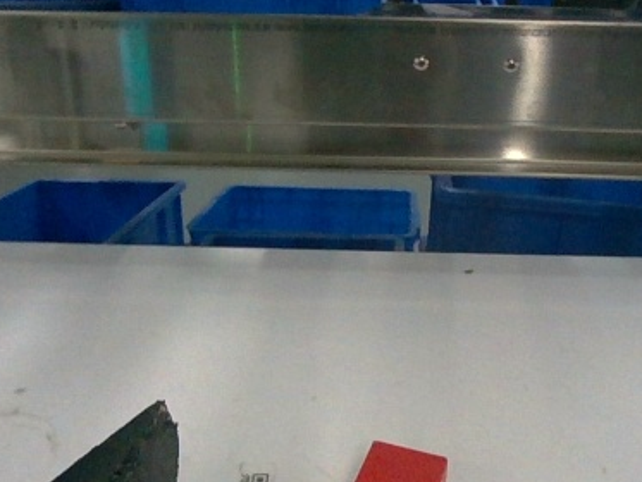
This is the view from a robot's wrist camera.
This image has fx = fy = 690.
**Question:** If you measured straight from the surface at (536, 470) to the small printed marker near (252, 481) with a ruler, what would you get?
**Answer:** 14.2 cm

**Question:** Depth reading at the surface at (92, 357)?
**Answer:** 44.2 cm

